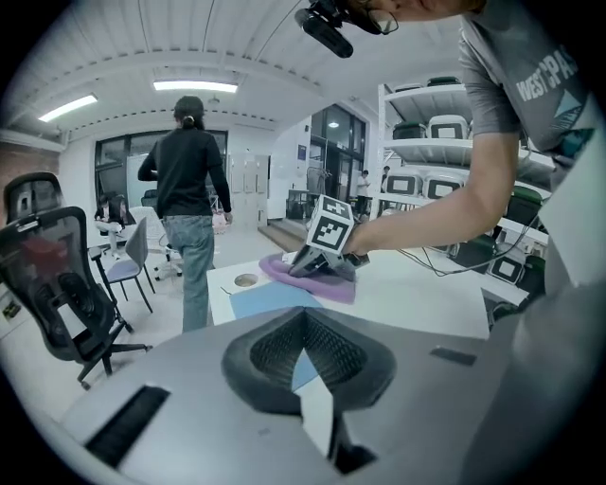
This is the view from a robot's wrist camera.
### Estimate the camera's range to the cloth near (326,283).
0.33 metres

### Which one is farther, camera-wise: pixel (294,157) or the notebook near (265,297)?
Pixel (294,157)

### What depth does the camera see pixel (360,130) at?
5.63 metres

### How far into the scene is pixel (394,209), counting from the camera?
1.12 metres

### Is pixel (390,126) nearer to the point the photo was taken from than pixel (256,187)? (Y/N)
N

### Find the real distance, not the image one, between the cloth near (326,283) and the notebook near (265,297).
0.14 metres

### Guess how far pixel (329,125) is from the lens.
4.69 metres

